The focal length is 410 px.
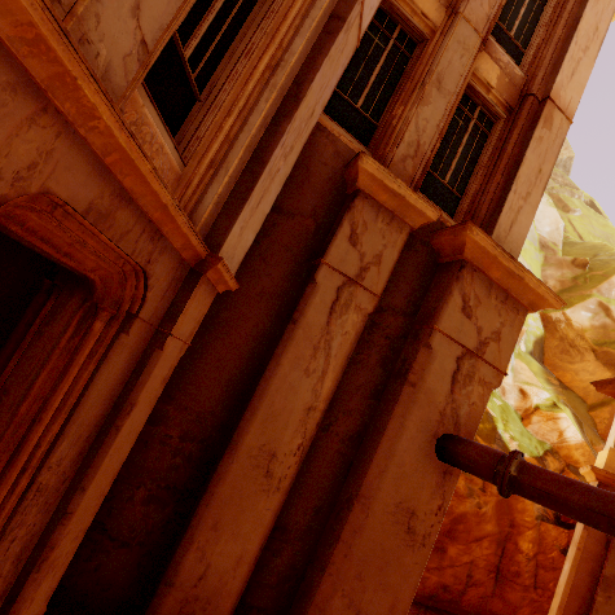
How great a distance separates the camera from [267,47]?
15.0ft

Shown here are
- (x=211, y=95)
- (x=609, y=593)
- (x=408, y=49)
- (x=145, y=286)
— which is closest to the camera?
(x=145, y=286)

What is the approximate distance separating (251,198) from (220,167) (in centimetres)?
51

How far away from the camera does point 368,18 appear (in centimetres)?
612

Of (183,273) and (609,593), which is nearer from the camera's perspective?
(183,273)

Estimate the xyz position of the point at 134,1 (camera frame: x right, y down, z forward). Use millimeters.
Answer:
(-940, -1663, 2493)

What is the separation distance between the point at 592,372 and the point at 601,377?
439 millimetres

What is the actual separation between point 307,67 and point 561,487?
6.24 m

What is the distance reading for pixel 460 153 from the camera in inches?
332

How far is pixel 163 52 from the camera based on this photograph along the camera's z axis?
3.57 m

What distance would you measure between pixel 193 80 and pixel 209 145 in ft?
1.78

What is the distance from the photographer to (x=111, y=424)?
4180 mm

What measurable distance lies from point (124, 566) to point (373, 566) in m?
3.66

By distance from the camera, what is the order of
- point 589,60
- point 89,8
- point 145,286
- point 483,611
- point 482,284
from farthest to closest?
point 483,611
point 589,60
point 482,284
point 145,286
point 89,8

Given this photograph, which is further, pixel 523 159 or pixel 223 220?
pixel 523 159

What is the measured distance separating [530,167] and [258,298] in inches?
242

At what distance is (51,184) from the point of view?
246 centimetres

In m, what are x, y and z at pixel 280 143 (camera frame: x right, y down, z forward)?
(-0.29, -1.84, 4.90)

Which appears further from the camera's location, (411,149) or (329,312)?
(411,149)

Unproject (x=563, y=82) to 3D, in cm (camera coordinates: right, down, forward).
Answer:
(543, -472, 877)

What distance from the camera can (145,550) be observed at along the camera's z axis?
5.69 meters

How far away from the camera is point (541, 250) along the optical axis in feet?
75.3

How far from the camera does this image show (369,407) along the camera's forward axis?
7105 millimetres
